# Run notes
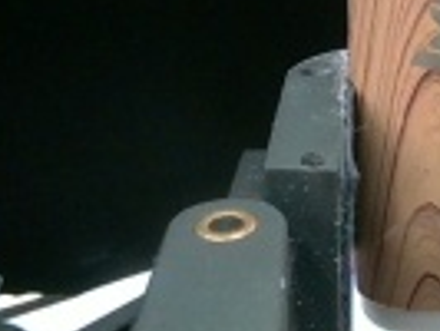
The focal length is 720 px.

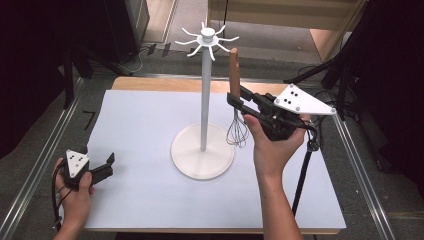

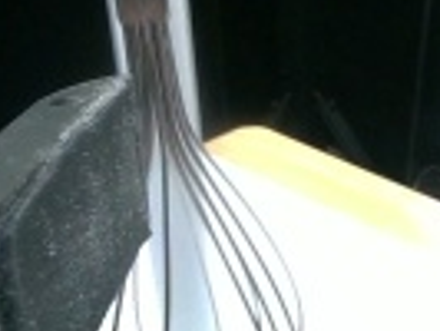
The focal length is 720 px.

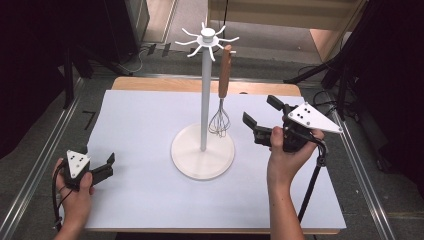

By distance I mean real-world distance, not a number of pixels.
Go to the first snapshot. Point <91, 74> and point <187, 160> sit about 27cm from each other.
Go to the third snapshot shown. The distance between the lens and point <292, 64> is 166cm.
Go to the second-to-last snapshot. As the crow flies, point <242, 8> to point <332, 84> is 31cm.
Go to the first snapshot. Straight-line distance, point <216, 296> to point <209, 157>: 144cm.
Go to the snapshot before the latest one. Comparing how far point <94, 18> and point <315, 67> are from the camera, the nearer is point <94, 18>.
